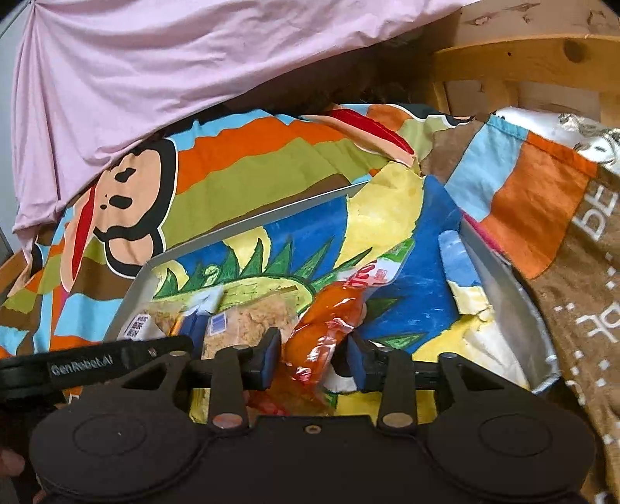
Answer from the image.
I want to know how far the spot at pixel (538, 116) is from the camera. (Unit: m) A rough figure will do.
Roughly 0.15m.
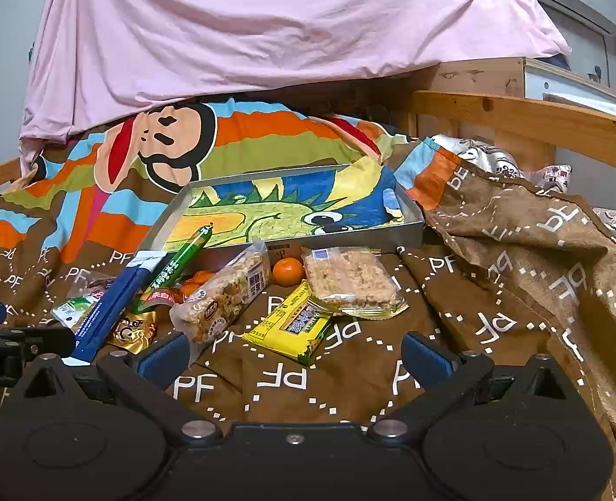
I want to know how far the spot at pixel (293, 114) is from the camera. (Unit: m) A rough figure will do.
Roughly 0.67m.
